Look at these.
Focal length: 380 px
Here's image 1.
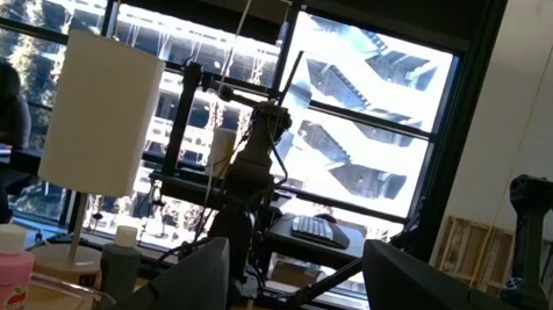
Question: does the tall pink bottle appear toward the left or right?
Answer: Left

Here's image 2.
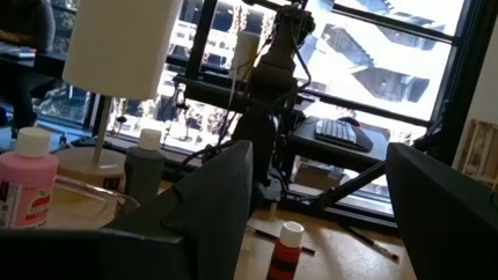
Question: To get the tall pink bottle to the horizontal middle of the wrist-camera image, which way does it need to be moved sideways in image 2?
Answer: Right

